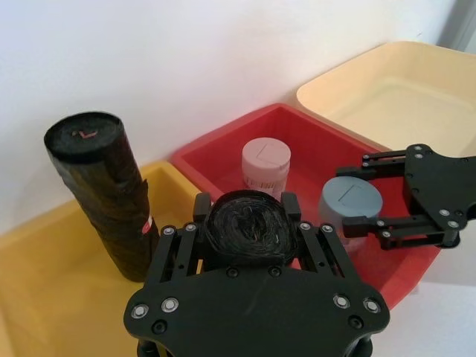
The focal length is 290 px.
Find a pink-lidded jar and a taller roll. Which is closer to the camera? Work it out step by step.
Pink-lidded jar: at (266, 155), depth ≈ 29.0 cm
Taller roll: at (86, 144), depth ≈ 17.2 cm
Depths: 17.2 < 29.0
Closer: taller roll
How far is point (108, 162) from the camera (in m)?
0.174
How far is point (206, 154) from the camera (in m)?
0.336
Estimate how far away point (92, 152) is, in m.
0.167
